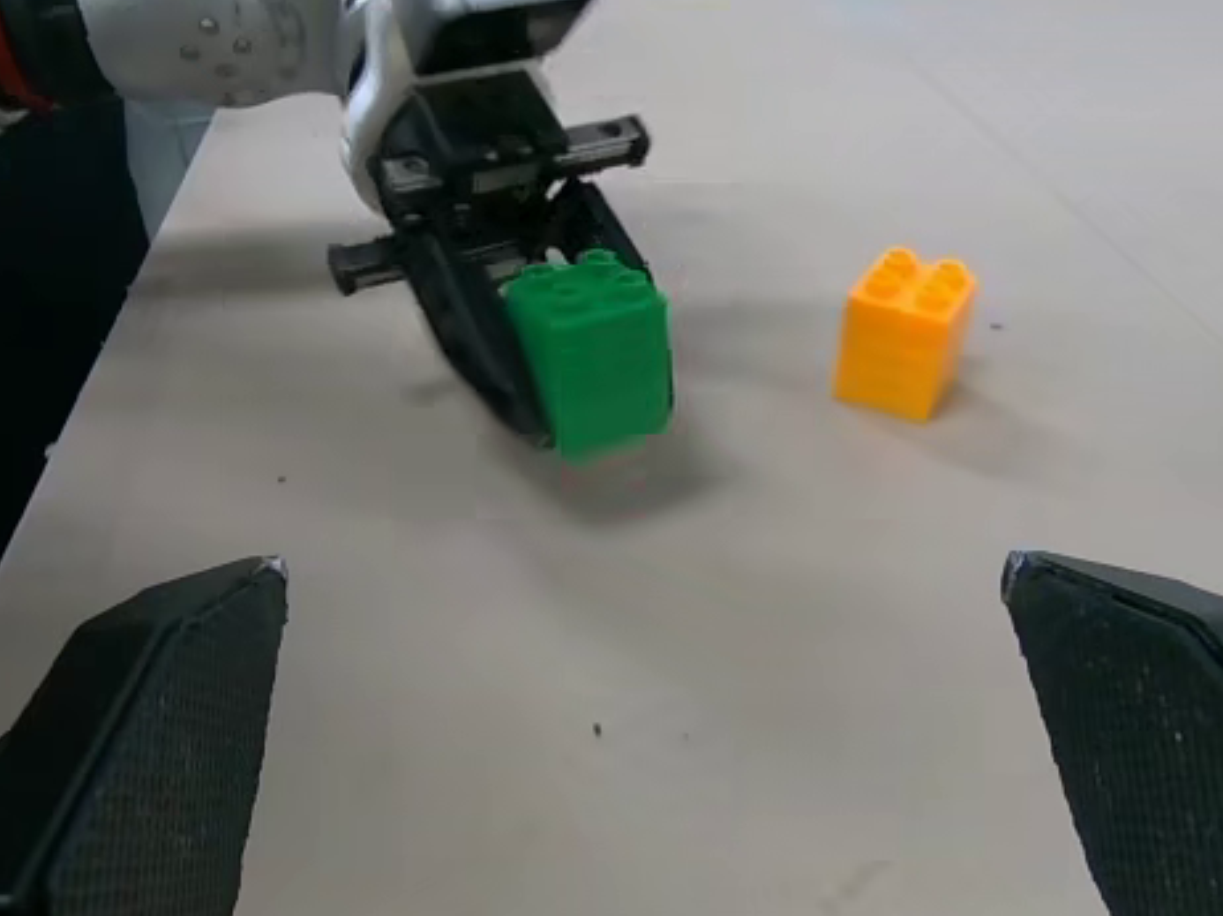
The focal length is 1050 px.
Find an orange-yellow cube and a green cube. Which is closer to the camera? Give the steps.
Orange-yellow cube: at (906, 316), depth ≈ 30.0 cm
Green cube: at (588, 319), depth ≈ 26.6 cm
Depths: 26.6 < 30.0
Closer to the camera: green cube
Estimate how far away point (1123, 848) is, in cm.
8.2
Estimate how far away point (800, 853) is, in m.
0.204
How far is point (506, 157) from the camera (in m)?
0.293
